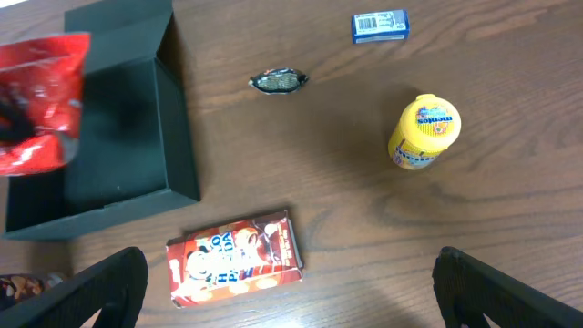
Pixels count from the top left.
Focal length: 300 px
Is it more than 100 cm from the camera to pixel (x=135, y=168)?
no
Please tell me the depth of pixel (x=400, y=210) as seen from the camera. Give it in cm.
35.4 cm
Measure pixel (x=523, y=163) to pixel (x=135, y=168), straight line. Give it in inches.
19.7 in
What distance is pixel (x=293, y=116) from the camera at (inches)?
16.2 in
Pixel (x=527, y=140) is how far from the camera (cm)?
36.1 cm
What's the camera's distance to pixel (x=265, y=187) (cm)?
38.4 cm
